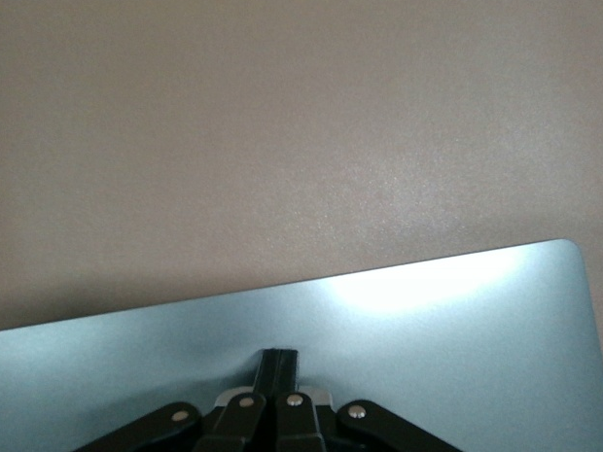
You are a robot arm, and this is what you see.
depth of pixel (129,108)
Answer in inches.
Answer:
7.0 inches.
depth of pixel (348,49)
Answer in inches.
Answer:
7.4 inches.
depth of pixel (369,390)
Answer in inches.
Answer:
6.6 inches.
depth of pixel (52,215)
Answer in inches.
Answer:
6.7 inches.
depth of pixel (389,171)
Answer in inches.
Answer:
7.2 inches.
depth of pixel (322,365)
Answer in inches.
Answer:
6.6 inches.
